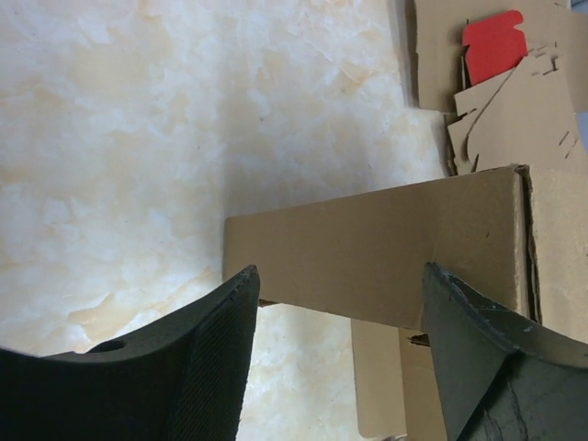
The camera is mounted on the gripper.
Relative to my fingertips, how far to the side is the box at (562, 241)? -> Right 74 millimetres
